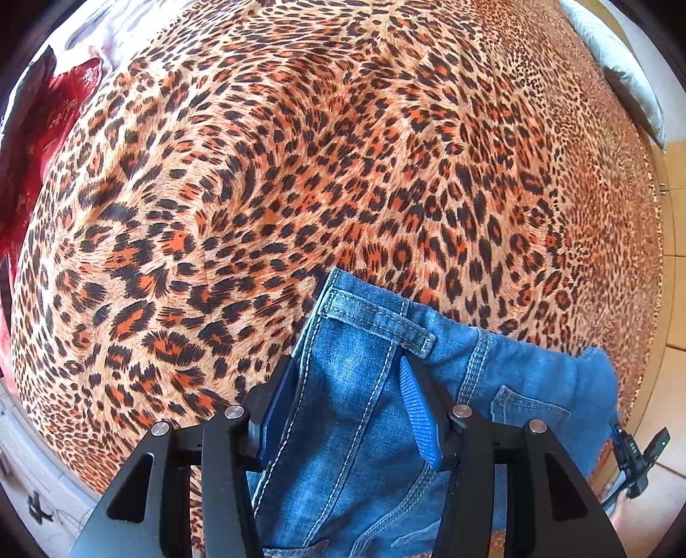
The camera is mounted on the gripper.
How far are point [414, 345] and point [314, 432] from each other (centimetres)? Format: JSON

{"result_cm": 6}

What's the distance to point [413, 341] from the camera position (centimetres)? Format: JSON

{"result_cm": 12}

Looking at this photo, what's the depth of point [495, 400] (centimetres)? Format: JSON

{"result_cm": 12}

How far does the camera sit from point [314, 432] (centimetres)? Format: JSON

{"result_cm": 11}

